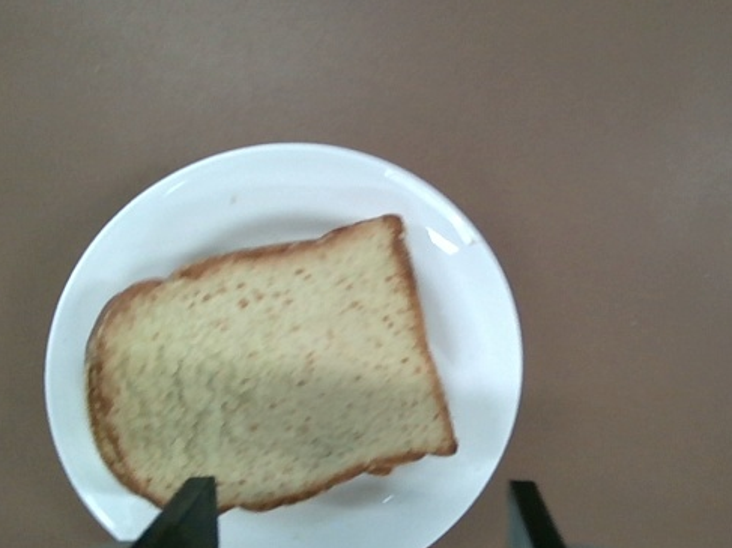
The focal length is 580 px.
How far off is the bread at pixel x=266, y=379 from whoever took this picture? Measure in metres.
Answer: Around 0.255 metres
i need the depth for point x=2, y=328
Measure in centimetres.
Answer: Around 29.3 centimetres
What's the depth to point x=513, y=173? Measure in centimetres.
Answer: Around 32.1 centimetres
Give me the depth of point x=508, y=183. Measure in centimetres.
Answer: Around 32.2 centimetres
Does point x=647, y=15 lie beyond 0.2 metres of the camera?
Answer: Yes
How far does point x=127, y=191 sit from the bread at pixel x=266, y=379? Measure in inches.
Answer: Around 4.8 inches
